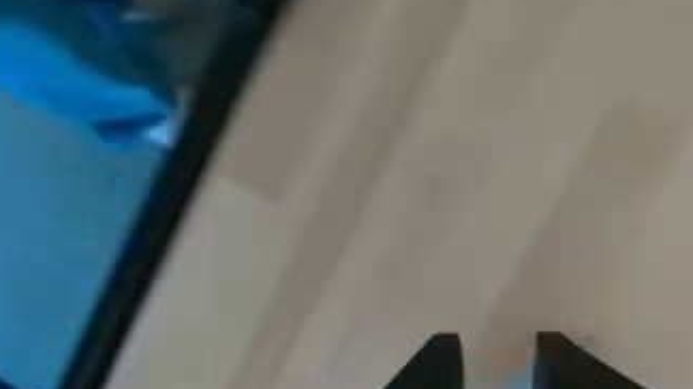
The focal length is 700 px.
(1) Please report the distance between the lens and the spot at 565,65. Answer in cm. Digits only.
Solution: 37.7
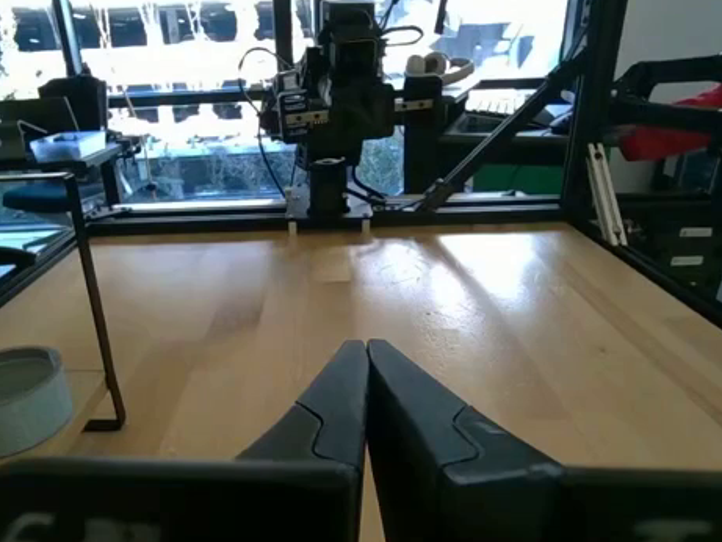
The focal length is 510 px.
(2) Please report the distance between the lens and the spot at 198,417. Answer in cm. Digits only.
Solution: 35.9
